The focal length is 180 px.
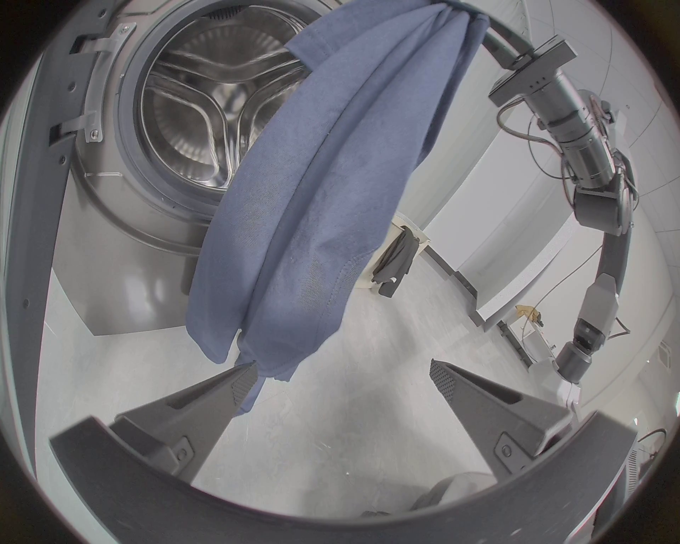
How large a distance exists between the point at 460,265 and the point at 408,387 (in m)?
2.070

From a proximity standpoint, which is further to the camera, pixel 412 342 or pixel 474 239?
pixel 474 239

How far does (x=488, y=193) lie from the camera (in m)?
1.689

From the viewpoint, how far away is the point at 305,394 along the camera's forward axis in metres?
0.405

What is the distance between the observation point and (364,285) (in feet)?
2.837

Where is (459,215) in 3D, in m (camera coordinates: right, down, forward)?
(1.448, -0.682, 1.942)

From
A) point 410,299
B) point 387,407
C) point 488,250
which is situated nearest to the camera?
point 387,407

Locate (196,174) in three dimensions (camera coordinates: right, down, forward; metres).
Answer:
(-0.379, -0.255, 0.373)

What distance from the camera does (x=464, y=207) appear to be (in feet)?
6.174

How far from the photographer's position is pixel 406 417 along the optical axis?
1.573 feet

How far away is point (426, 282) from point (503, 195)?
5.024 feet

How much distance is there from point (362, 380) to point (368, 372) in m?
0.044

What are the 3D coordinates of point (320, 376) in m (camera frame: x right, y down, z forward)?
(-0.055, 0.290, 0.464)

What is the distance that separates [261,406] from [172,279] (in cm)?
32.0

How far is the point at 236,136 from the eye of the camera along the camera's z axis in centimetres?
36.3

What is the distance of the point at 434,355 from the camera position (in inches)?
31.63

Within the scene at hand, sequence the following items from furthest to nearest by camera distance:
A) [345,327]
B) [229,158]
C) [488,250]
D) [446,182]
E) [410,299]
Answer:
[488,250] → [446,182] → [410,299] → [345,327] → [229,158]

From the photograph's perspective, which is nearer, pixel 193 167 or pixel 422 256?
pixel 193 167

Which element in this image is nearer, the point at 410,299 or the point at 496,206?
the point at 410,299

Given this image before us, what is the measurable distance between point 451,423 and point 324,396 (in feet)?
1.871

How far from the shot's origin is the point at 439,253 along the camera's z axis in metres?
2.217

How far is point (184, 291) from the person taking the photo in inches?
11.06

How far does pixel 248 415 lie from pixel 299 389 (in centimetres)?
14.1
